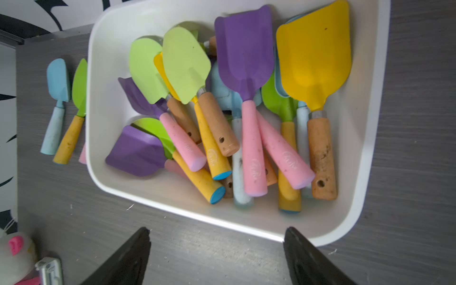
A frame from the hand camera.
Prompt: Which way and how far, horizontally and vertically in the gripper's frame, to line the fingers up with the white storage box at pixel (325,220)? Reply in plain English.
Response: The alignment correction needed for the white storage box at pixel (325,220) in the gripper frame is 103 mm right and 45 mm down.

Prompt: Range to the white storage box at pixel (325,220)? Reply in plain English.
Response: The camera is 156 mm from the white storage box at pixel (325,220).

